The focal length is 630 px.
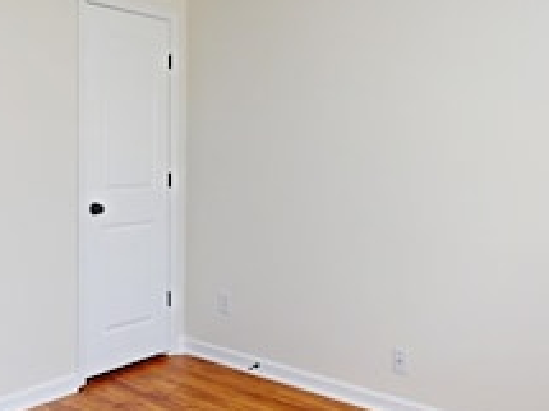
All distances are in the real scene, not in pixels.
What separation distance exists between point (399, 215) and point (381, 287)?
0.36 m

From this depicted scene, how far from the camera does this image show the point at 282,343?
3.53 m

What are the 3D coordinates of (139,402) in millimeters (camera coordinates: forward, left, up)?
(3204, 686, -963)

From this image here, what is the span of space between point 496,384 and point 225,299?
156 cm

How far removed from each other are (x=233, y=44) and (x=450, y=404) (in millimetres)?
2173

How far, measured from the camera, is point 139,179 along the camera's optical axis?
3.64 metres

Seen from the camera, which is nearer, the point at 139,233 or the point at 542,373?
the point at 542,373

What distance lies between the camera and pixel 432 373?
3005mm

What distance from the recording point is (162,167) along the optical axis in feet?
12.4

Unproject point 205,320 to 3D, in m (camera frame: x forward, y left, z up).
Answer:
(3.88, 0.43, -0.68)

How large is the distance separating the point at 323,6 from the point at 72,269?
74.5 inches

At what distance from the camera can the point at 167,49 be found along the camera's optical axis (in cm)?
373

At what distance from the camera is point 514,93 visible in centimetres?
266

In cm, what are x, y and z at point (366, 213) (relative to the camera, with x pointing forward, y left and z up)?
(316, -44, -2)

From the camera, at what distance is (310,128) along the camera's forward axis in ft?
10.9

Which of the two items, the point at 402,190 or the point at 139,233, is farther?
the point at 139,233

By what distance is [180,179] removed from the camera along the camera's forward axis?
3.88 metres

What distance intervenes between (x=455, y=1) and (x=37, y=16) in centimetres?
199

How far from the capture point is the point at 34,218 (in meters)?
3.09

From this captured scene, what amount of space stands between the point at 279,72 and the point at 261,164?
519 mm
